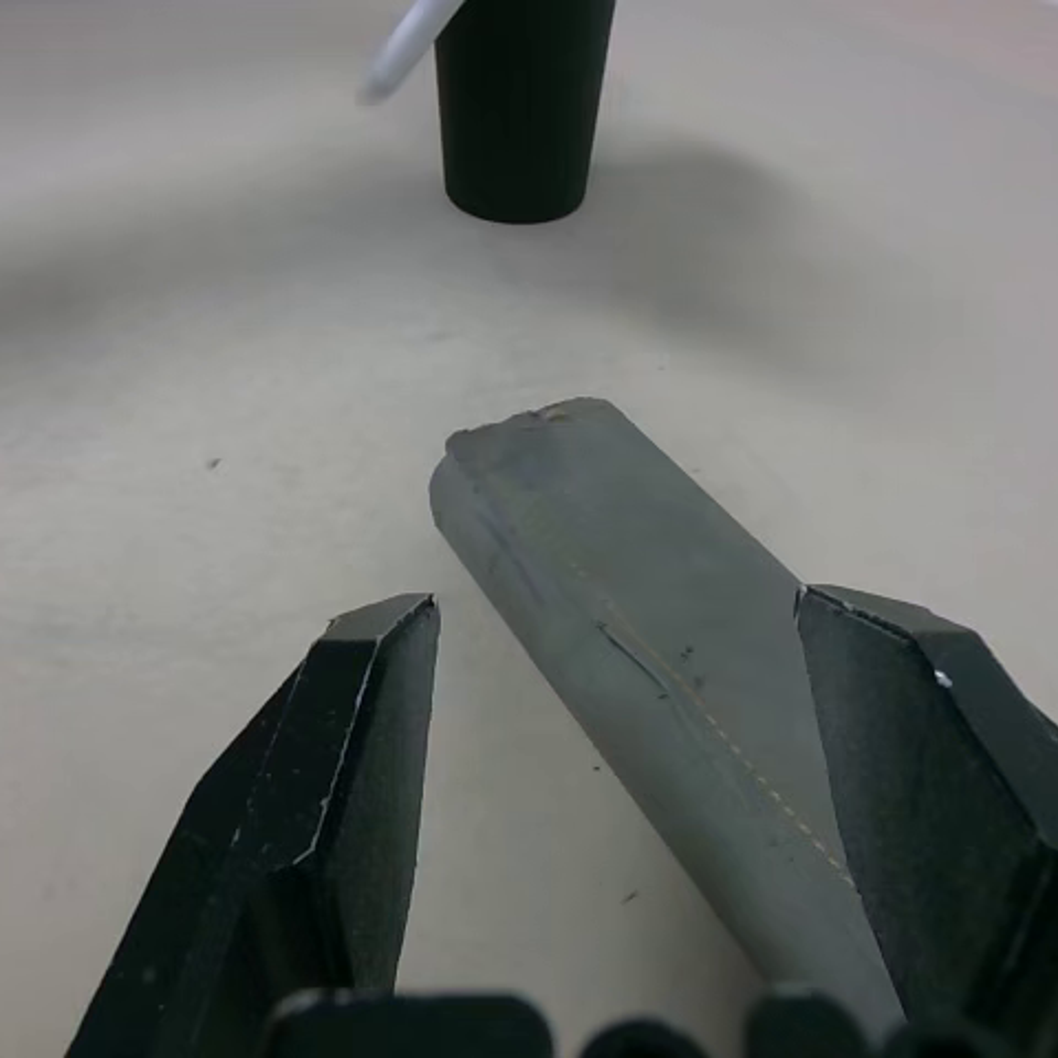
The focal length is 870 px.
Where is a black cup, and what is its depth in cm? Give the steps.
Location: (519, 102)
Opposite edges: (439, 112), (598, 112)
Size in pixels = 598 - 439 = 159 px
True size: about 5.8 cm
Distance from the camera = focal length * true size / size in pixels = 870 * 5.8 / 159 = 31.7 cm
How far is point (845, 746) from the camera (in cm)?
9.2
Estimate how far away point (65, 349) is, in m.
0.265
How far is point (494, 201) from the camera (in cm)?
32.8
